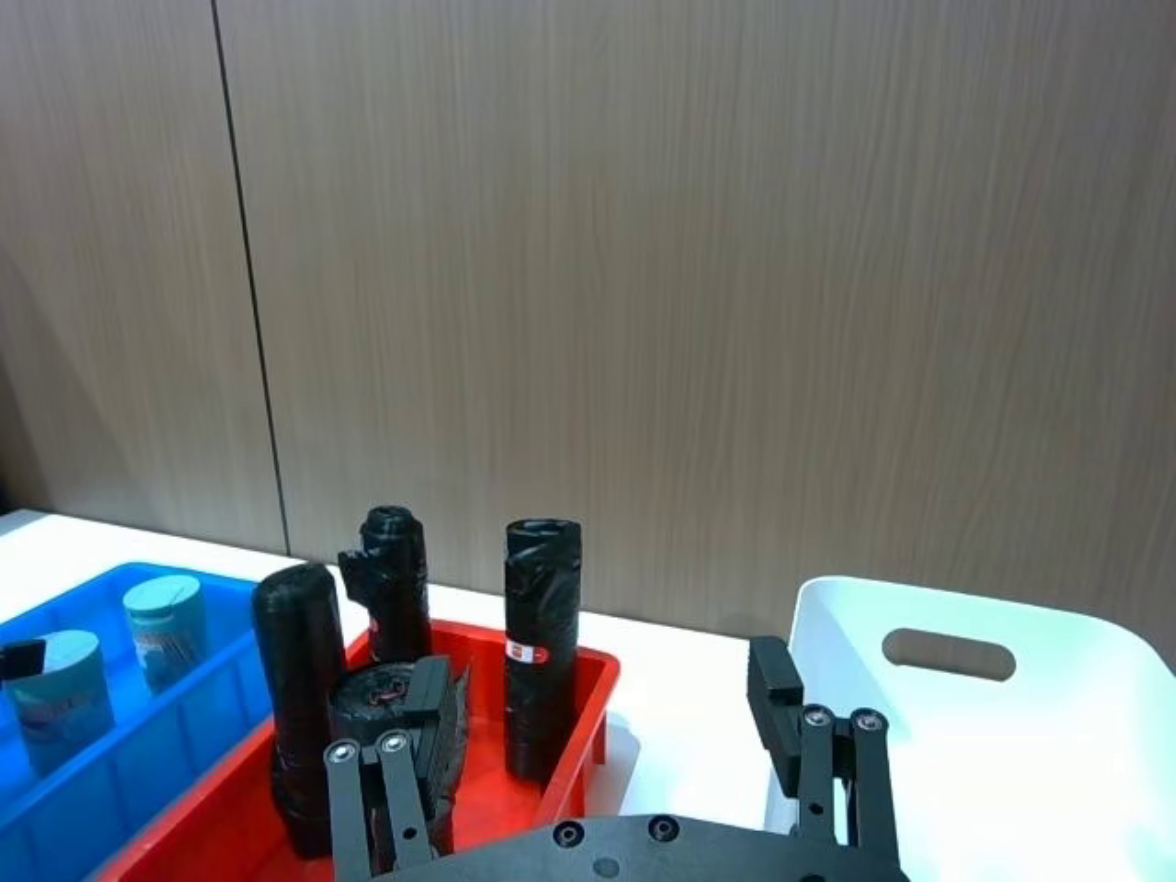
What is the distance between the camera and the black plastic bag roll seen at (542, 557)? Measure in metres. 0.415 m
